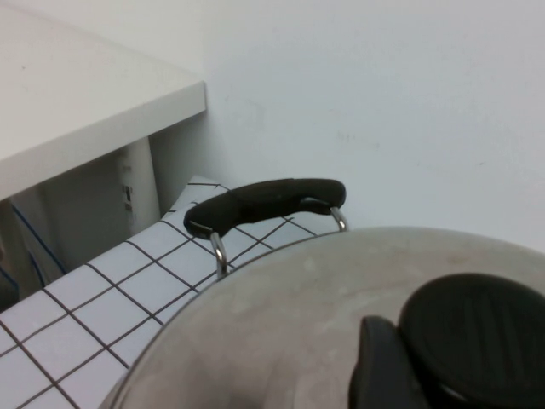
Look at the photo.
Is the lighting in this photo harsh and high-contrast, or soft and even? Soft and even
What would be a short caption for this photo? Cookware with black handle by white wall
What depth would a depth sensor at the camera report for the point at (184, 48)? In mm, please. Just the number. 549
Range to the point at (389, 143)? In mm, please. Just the number. 427
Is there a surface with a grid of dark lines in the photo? Yes, a white surface with a grid of dark lines is visible.
What's the distance to the black round knob at (477, 329) from the camera position? In mm, please. Just the number. 99
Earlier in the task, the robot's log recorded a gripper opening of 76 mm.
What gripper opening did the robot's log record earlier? The log recorded a gripper opening of 76 mm.
Camera distance of the point at (226, 55)? In mm, please. Just the number. 512
